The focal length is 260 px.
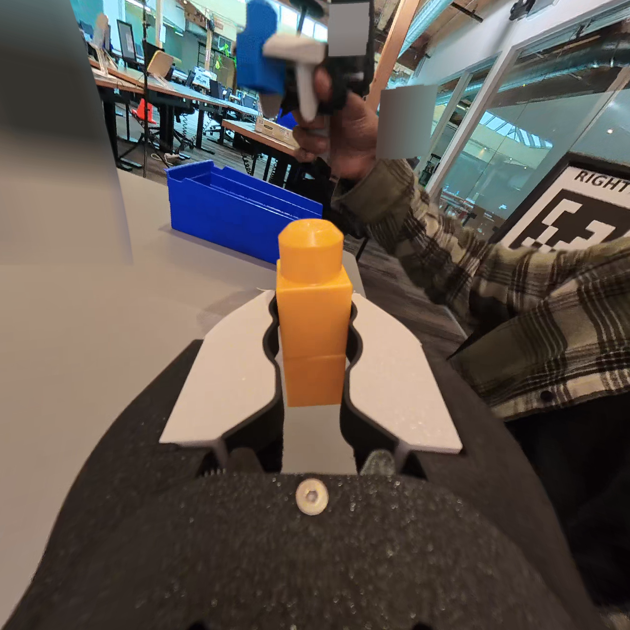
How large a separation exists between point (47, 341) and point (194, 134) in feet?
18.84

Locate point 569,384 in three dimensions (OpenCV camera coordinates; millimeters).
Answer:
(254, 69, 264)

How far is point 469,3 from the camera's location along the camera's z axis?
13.518 feet

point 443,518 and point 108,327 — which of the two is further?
point 108,327

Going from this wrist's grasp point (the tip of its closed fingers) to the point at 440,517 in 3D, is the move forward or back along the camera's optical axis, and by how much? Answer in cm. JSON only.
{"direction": "back", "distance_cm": 9.7}

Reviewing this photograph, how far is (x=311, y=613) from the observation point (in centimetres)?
3.7

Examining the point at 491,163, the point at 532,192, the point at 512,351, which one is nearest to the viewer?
the point at 512,351

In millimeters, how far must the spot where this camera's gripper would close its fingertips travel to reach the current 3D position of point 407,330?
59

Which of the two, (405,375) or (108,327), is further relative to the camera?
(108,327)

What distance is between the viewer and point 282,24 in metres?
4.82

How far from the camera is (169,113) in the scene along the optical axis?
333.2cm

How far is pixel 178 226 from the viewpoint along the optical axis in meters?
0.50

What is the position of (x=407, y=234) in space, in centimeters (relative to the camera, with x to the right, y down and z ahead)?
(13.8, -12.1, 39.6)

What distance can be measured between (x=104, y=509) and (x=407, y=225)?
415mm

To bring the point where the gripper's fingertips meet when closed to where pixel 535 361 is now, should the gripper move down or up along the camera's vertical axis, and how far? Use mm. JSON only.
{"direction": "down", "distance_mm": 64}

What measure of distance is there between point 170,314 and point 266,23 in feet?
0.98

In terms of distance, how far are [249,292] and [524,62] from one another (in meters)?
4.77

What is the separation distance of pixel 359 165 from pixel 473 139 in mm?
4562

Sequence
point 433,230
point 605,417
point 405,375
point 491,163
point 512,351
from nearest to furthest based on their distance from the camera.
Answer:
point 405,375, point 605,417, point 512,351, point 433,230, point 491,163

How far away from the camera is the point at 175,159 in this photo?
3.40 m

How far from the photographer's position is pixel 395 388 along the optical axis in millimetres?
76

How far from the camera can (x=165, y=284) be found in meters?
0.37

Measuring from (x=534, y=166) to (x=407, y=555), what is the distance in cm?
417.6

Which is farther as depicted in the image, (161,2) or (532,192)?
(161,2)

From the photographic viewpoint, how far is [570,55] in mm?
2797

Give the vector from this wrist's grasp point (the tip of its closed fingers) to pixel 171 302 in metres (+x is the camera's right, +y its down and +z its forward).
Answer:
(-0.189, -0.007, 0.206)

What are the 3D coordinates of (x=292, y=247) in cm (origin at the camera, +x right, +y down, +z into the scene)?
(-0.9, -2.6, 10.1)
